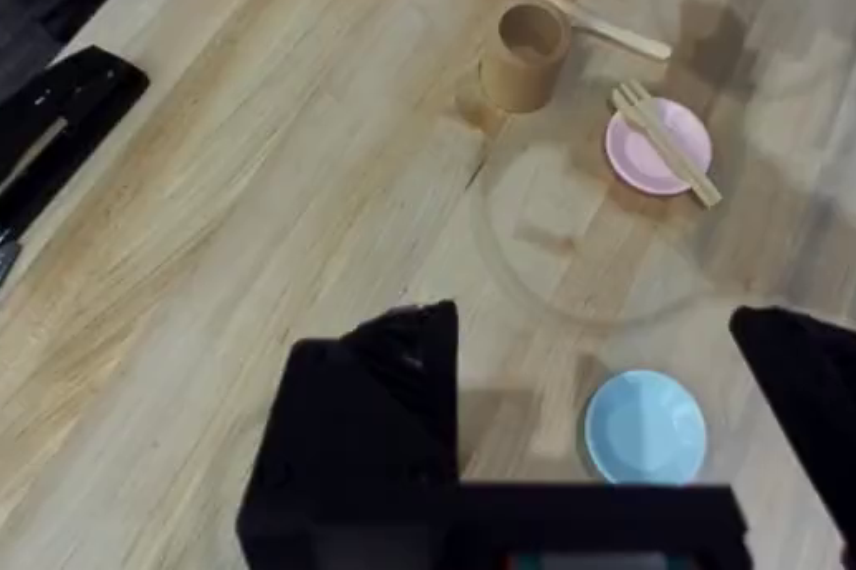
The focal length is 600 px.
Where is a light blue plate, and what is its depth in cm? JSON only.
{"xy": [644, 428], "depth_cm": 39.6}
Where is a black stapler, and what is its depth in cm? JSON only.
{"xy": [10, 171], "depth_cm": 38.7}
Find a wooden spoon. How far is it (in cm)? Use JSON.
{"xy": [605, 33], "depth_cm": 48.2}
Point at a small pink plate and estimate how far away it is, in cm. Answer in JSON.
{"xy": [641, 159], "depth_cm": 45.0}
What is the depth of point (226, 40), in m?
0.462
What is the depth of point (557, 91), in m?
0.468
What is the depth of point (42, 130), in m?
0.393
